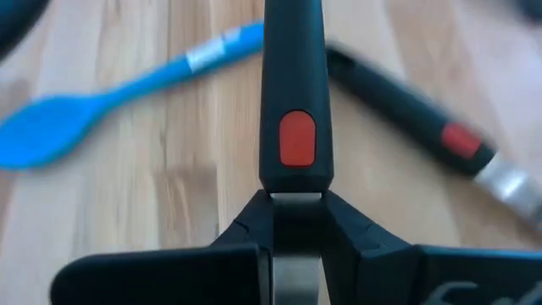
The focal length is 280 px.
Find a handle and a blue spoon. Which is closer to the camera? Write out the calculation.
Handle: at (456, 146), depth: about 14.2 cm
Blue spoon: at (42, 131), depth: about 17.1 cm
Comparison: 14.2 < 17.1
Closer: handle
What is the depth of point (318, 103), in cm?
9.5
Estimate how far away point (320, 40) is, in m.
0.10
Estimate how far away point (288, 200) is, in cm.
9.3
